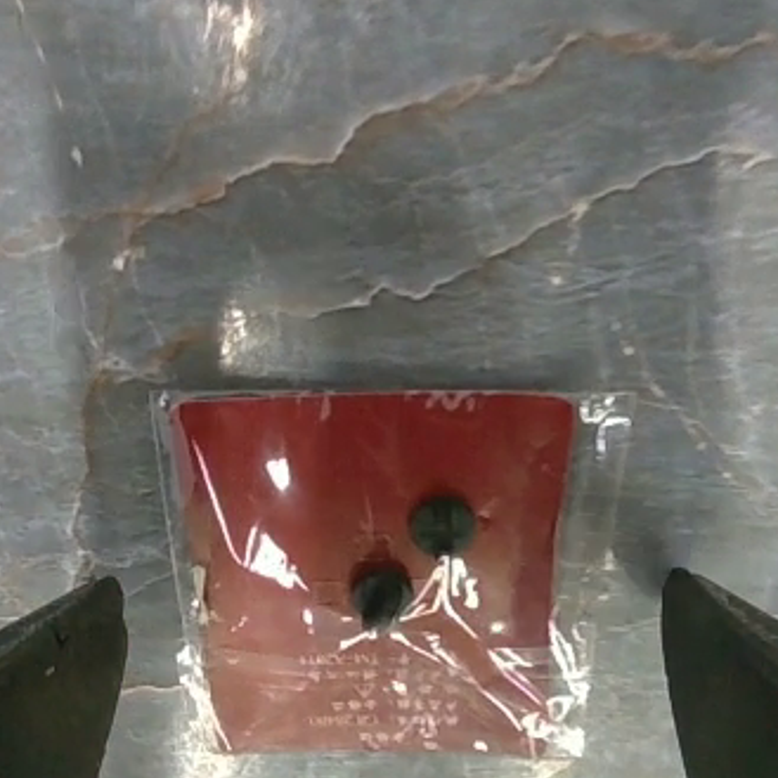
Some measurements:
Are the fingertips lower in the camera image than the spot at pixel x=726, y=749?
No.
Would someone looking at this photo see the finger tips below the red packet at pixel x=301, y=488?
Yes.
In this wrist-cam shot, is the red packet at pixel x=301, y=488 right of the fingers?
No.
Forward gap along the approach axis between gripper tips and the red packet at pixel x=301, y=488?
1.2 centimeters.
